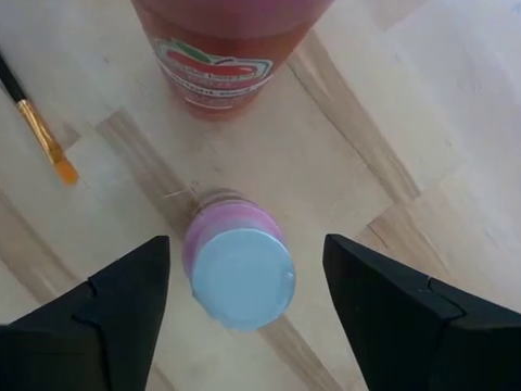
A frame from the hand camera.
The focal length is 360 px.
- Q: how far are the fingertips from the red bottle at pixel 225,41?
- Roughly 6.4 cm
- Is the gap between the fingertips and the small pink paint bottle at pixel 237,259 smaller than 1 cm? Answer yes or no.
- No
